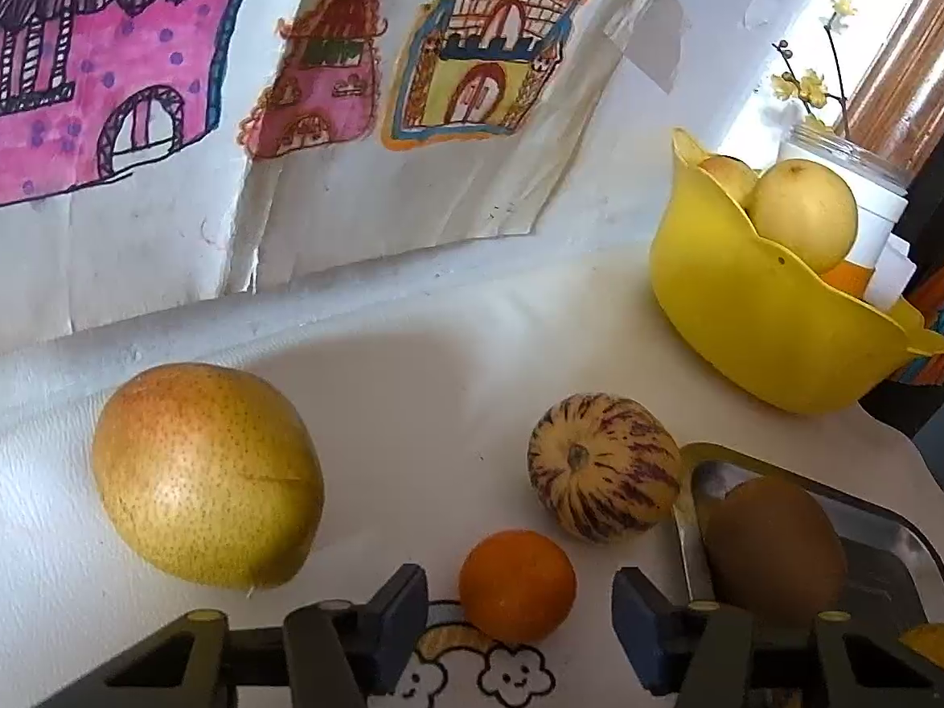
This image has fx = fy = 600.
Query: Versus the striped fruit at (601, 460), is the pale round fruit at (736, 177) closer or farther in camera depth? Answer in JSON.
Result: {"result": "farther"}
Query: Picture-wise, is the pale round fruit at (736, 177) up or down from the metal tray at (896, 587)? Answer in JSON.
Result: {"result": "up"}
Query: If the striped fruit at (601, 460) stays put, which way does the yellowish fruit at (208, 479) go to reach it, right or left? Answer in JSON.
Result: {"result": "right"}
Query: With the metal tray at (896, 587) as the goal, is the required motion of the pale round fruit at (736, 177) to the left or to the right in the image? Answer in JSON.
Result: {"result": "right"}
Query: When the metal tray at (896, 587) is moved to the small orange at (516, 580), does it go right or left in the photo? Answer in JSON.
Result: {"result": "left"}
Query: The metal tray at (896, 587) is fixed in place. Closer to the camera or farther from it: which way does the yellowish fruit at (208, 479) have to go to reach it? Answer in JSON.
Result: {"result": "farther"}
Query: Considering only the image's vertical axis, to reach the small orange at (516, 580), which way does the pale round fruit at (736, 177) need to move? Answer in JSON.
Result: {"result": "down"}
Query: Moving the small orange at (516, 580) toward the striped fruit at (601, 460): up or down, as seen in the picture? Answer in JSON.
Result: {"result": "up"}
